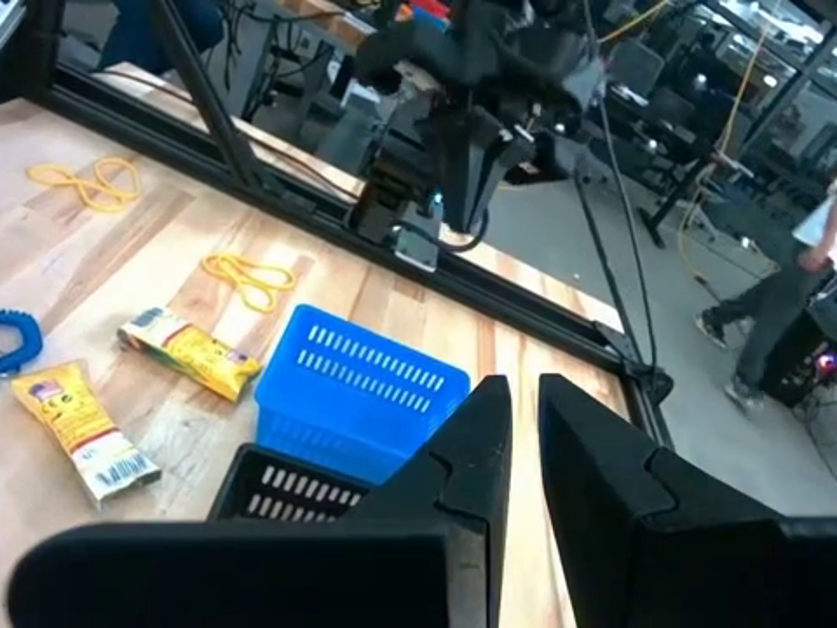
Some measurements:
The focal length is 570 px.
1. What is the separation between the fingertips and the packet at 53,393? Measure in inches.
13.4in away.
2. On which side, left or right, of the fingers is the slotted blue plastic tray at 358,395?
That's left.
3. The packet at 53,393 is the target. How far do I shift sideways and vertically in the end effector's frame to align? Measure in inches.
Move the gripper 10.2in left and 4.1in down.
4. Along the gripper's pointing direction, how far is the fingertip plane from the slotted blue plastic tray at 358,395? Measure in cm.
Still 32.4cm.
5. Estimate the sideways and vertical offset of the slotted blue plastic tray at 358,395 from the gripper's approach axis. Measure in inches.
Go 4.5in left and 7.0in down.
